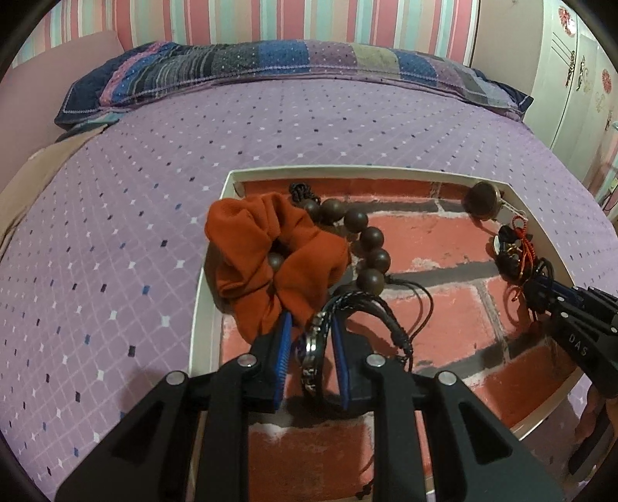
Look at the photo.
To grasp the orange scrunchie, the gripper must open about 2.9in.
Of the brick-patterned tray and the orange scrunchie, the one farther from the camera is the brick-patterned tray.
